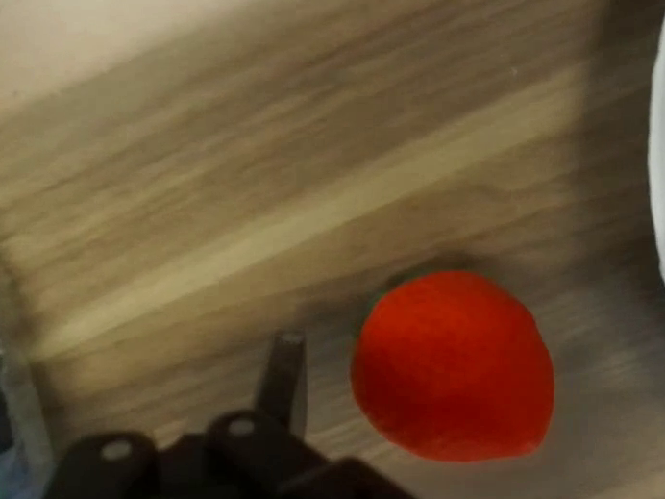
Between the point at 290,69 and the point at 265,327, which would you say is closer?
the point at 290,69

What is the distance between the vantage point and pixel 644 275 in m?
0.179

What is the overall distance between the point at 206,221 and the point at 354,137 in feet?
0.134

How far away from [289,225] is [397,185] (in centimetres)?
2.8

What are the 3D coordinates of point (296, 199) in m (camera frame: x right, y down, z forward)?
(-0.009, -0.012, 0.169)

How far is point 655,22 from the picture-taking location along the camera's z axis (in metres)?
0.156

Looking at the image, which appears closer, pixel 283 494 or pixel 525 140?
pixel 283 494

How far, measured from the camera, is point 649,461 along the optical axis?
0.656ft

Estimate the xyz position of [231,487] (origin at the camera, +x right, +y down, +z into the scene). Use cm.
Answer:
(-1.5, 3.7, 10.8)

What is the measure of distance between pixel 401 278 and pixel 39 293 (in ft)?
0.294

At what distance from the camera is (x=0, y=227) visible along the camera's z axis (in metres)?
0.170

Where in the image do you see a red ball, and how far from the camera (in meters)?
(453, 367), 0.142 meters

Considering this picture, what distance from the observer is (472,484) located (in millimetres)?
202

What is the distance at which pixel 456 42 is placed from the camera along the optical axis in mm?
157

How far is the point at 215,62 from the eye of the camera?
0.516 ft

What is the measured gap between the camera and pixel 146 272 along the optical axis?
0.176m

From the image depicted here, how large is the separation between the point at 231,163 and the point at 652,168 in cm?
9.4

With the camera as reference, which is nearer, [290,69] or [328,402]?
[290,69]
